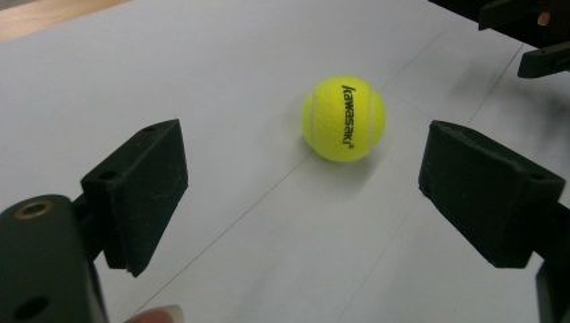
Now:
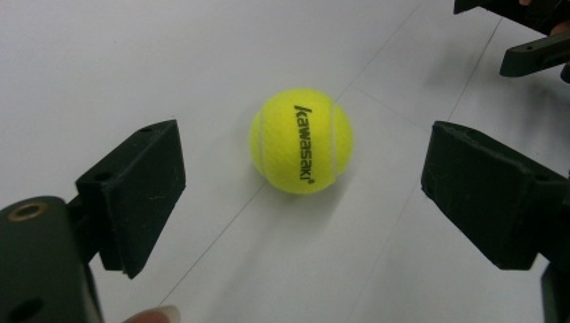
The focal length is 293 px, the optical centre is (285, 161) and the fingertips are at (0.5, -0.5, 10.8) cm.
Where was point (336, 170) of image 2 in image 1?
[372, 139]
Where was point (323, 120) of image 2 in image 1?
[364, 97]
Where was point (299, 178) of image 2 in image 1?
[342, 142]
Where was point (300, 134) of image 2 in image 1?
[346, 106]
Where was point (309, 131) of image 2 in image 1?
[353, 104]
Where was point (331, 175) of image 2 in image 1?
[367, 144]
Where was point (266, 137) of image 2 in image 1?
[318, 108]
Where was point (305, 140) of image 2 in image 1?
[349, 110]
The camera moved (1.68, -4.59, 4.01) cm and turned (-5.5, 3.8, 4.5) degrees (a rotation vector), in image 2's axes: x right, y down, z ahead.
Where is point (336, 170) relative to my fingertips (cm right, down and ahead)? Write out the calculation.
Same point in image 1: (372, 139)
Lens distortion: small
With the camera's turn undone = (372, 139) rotated by (5.5, -3.8, -4.5) degrees = (349, 105)
Parallax in y = 105 - 170 = -65 px
Pixels from centre = 105 - 161 = -56 px
Depth = (focal length × move down - pixels from centre × move ahead) / parallax = (293 × (-4.59) - (-56) × 4.01) / (-65) = (-1344.87 - (-224.56)) / (-65) = -1120.31 / (-65) = 17.2 cm
Right of the camera = (x - centre x) × depth / focal length = (336 - 285) × 17.2 / 293 = 3.0 cm
Down from the camera = (y - centre y) × depth / focal length = (170 - 161) × 17.2 / 293 = 0.5 cm
From the fingertips = (right, down, depth) - fingertips = (3.0, 0.5, 17.2) - (0.5, -0.5, 10.8) = (2.5, 1.0, 6.4) cm
Between the fingers? no
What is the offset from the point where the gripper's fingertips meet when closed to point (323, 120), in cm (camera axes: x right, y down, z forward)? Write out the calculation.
Same point in image 1: (364, 97)
Lens distortion: small
With the camera's turn undone = (364, 97) rotated by (5.5, -3.8, -4.5) degrees = (339, 63)
Parallax in y = 63 - 120 = -57 px
Pixels from centre = 63 - 161 = -98 px
Depth = (focal length × move down - pixels from centre × move ahead) / parallax = (293 × (-4.59) - (-98) × 4.01) / (-57) = (-1344.87 - (-392.98)) / (-57) = -951.89 / (-57) = 16.7 cm
Right of the camera = (x - centre x) × depth / focal length = (323 - 285) × 16.7 / 293 = 2.2 cm
Down from the camera = (y - centre y) × depth / focal length = (120 - 161) × 16.7 / 293 = -2.3 cm
From the fingertips = (right, down, depth) - fingertips = (2.2, -2.3, 16.7) - (0.5, -0.5, 10.8) = (1.7, -1.8, 5.9) cm
Between the fingers? no
